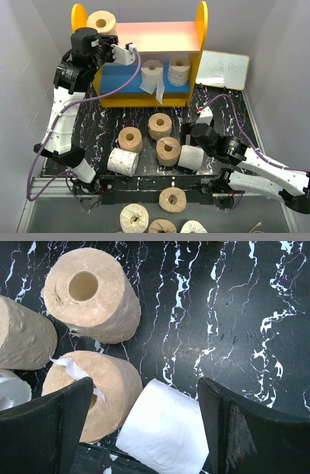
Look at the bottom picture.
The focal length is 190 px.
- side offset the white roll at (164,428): Right: 2 centimeters
